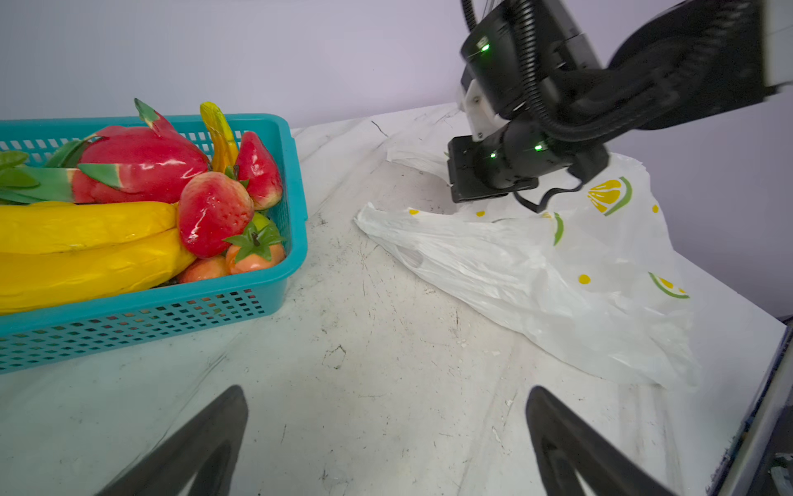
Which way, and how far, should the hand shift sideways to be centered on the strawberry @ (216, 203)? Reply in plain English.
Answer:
14.5 cm to the left.
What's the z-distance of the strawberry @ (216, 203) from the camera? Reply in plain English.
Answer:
It's 23.9 cm away.
